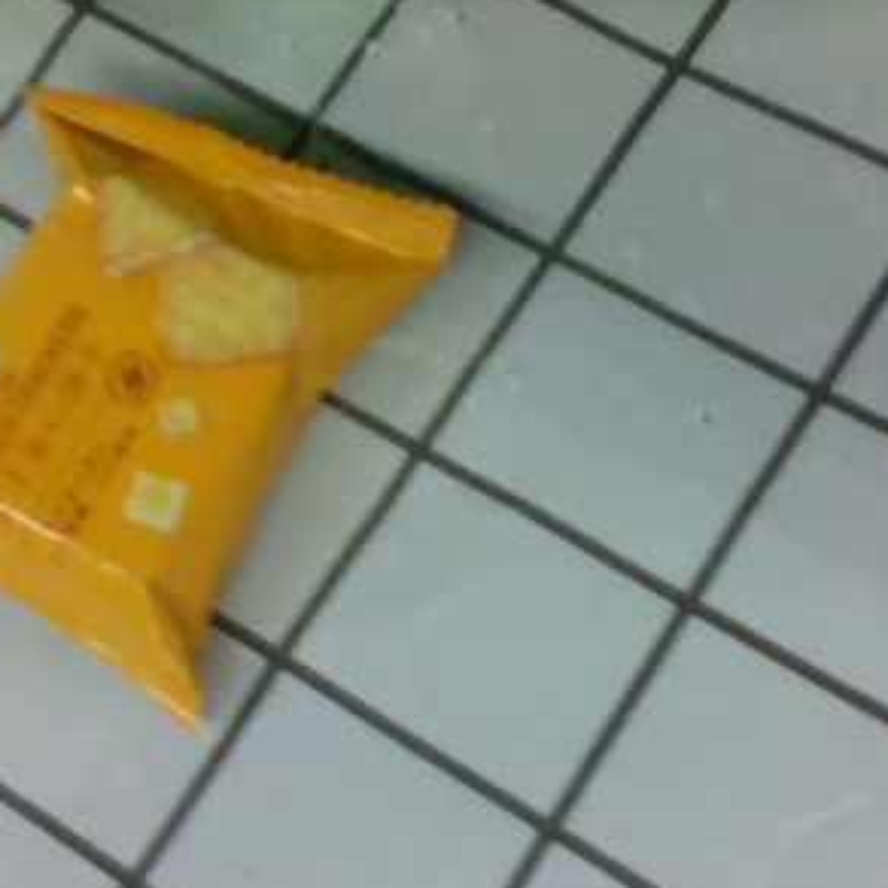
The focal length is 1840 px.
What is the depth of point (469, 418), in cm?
28.4
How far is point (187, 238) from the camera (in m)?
0.270
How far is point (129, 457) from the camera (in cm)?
26.2
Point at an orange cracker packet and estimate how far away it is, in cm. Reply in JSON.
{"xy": [89, 454], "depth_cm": 26.3}
